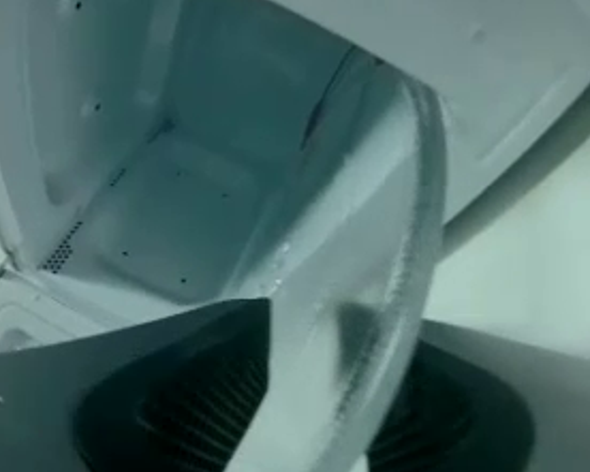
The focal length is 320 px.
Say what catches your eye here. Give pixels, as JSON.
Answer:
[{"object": "plate", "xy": [370, 244]}]

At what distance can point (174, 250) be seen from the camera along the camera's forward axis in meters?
0.355

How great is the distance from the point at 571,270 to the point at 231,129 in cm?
40.3

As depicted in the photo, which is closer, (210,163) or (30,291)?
(30,291)

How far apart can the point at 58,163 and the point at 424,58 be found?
27.6 centimetres

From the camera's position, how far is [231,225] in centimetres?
40.6

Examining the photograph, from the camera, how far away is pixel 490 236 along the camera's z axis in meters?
0.122

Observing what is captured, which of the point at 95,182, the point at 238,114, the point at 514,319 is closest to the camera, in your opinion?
the point at 514,319

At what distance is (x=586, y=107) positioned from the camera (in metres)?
0.083

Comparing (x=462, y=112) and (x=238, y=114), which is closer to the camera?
(x=462, y=112)

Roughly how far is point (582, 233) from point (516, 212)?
3.1 cm

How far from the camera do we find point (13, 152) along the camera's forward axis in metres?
0.160

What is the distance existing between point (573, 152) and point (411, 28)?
7.8 centimetres

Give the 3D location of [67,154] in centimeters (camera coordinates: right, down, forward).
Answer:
(-19.5, -5.9, 24.0)

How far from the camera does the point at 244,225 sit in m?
0.412

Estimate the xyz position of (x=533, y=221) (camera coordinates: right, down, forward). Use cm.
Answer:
(8.6, -0.1, 10.2)

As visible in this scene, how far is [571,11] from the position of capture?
50mm

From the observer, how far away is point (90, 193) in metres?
0.310
